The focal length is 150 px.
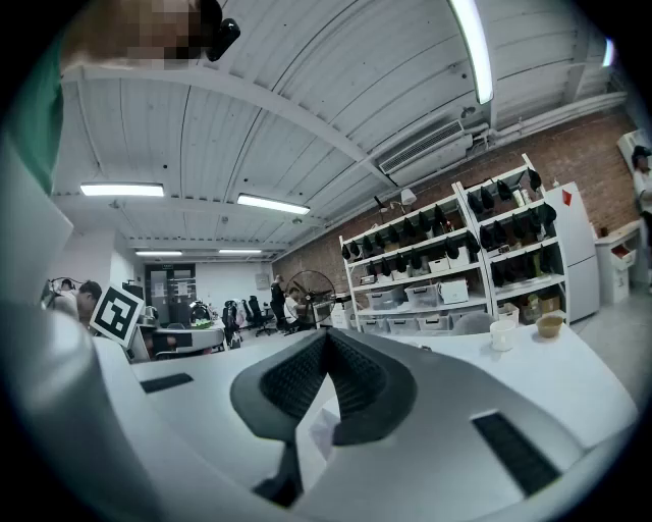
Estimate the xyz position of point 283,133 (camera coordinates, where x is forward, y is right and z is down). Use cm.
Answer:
(163.7, -53.7, -159.4)

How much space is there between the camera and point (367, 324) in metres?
2.660

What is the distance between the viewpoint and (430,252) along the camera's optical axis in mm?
2353

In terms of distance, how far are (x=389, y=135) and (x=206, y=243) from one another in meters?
5.475

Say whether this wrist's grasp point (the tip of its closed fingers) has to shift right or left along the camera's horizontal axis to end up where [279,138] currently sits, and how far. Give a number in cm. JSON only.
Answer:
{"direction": "left", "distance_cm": 59.8}

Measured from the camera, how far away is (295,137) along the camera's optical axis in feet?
5.719

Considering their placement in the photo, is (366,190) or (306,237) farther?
(306,237)

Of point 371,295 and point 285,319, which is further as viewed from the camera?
point 285,319

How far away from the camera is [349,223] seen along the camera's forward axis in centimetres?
388.0

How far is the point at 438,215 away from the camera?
1.751 meters

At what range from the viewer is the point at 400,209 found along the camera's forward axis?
2919mm

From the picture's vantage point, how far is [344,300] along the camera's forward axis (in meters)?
3.559

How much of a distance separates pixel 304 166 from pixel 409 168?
1.760 meters

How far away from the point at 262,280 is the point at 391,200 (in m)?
5.694

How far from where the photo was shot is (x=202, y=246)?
409.7cm

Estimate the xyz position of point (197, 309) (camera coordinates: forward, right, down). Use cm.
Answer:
(253.9, -263.8, 108.8)

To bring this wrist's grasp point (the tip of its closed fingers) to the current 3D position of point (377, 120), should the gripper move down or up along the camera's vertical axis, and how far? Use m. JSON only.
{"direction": "up", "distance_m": 1.886}

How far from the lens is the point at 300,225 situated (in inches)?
179.17

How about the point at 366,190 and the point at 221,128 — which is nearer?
the point at 221,128

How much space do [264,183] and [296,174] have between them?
611mm

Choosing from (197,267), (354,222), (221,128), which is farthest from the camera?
(197,267)

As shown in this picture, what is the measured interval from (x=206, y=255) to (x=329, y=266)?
449.9 cm

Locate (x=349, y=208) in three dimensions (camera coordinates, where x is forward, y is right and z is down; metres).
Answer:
(3.985, 0.657, -1.289)

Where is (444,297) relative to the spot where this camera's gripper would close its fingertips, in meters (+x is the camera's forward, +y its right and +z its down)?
(1.640, 1.623, 0.497)

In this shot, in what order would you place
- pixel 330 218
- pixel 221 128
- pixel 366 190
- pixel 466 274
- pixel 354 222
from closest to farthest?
pixel 221 128
pixel 466 274
pixel 366 190
pixel 354 222
pixel 330 218

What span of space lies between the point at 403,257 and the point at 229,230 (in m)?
4.391

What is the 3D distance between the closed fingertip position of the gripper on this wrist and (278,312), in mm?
4254
